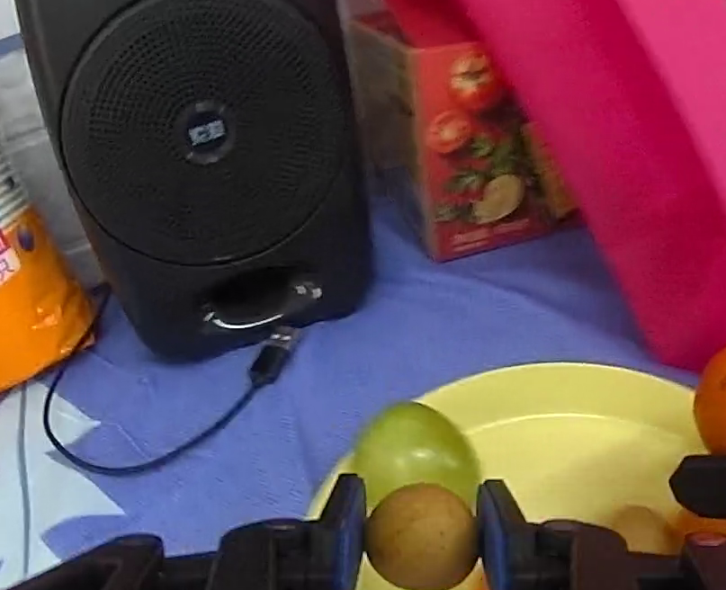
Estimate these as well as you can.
In terms of distance to the camera, between the brown fruit located at (x=422, y=540) and the yellow plate located at (x=559, y=404) the larger belongs to the yellow plate.
Of point (x=239, y=61) and point (x=40, y=293), the one in front from the camera's view is point (x=239, y=61).
The front-to-back separation from point (x=688, y=162) back to point (x=472, y=93) is 8.4cm.
Seen from the camera, point (x=611, y=84) lies at a depth of 22.7cm.
Between point (x=687, y=373) and point (x=691, y=21), the object deeper in the scene is point (x=687, y=373).
